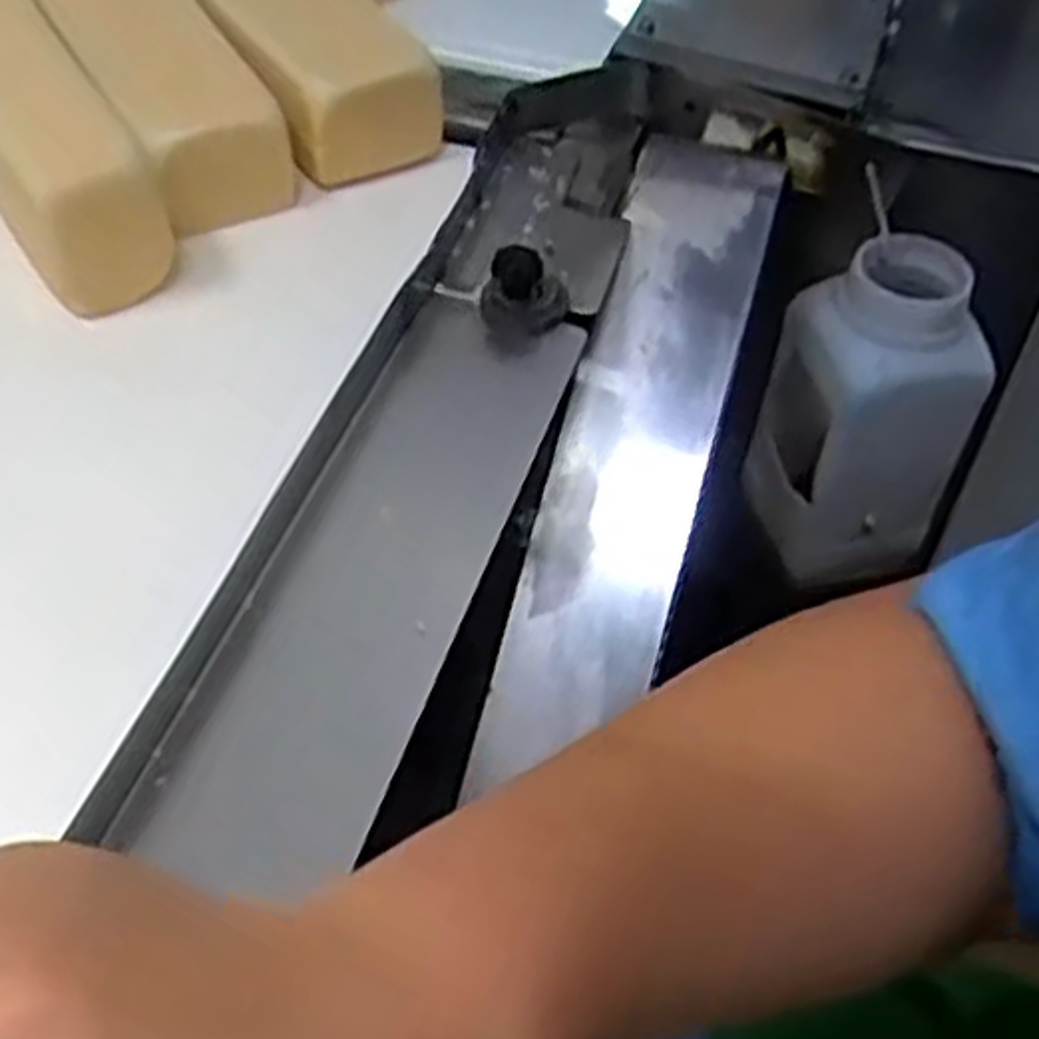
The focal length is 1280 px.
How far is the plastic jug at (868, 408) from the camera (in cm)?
79.1
